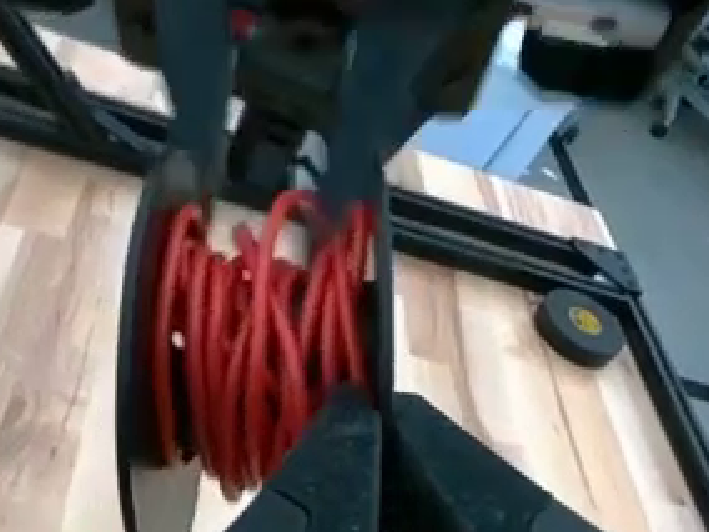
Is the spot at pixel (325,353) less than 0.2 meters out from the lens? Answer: yes
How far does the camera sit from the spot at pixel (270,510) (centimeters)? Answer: 7.0 centimeters
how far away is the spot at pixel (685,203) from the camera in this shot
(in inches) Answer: 120.7 inches
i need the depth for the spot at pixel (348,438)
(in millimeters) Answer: 87 millimeters
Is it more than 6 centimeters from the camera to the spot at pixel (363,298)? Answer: yes
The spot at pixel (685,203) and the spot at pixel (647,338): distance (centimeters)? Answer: 253.4 centimeters
